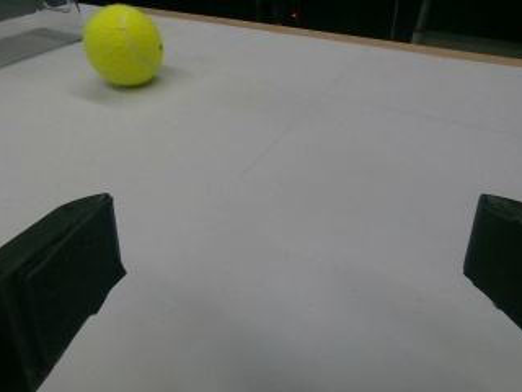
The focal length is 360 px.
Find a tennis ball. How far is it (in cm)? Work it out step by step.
Pixel: (121, 38)
Edge pixels: (84, 45), (162, 45)
Size in pixels = 162 − 84 = 78 px
Actual size ≈ 6.3 cm
Distance from the camera = focal length × actual size ÷ size in pixels = 360 × 6.3 ÷ 78 = 29.1 cm
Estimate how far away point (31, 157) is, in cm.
23.7
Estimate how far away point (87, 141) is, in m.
0.252
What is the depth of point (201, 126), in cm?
26.6
